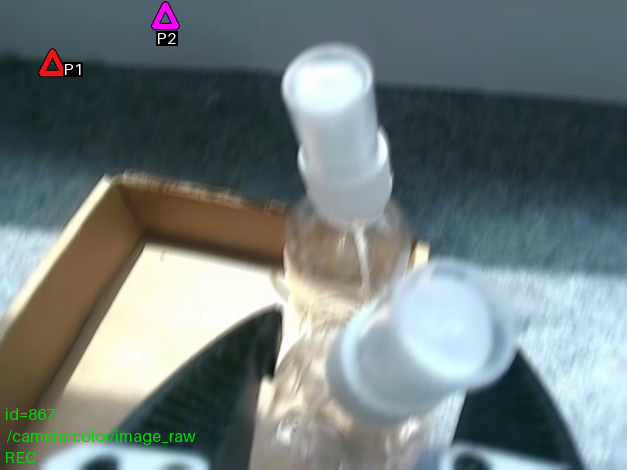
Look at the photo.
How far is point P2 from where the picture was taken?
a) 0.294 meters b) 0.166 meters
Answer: a
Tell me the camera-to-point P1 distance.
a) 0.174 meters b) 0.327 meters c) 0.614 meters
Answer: b
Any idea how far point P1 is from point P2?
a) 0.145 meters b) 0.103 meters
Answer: b
